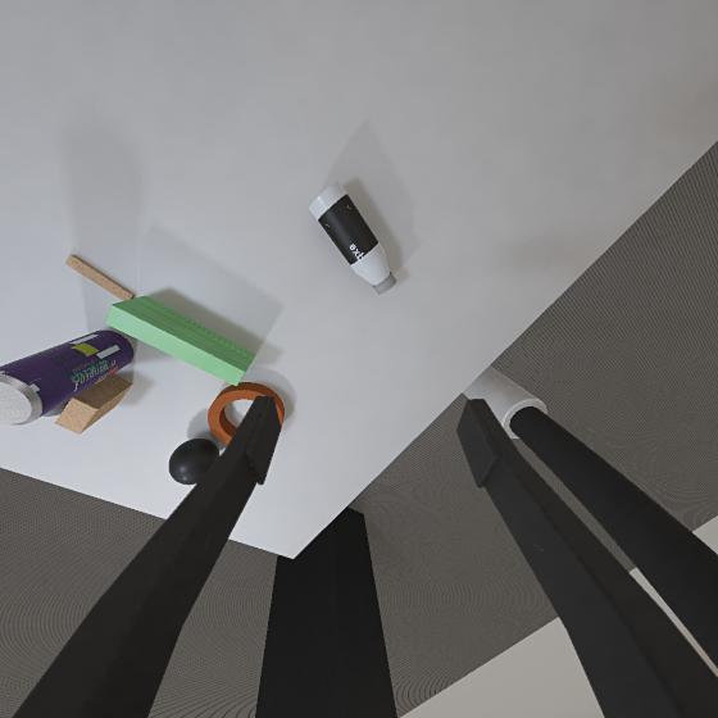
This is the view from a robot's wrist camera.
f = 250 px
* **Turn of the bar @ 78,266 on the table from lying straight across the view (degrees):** 43
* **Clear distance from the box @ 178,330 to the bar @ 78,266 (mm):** 10
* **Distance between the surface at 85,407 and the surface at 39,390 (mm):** 89
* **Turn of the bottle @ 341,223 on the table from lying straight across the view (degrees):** 53
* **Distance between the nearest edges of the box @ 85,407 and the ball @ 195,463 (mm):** 100
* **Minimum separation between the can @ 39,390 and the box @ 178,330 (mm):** 40
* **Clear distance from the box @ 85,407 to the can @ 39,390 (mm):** 12
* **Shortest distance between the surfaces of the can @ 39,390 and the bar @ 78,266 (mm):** 45
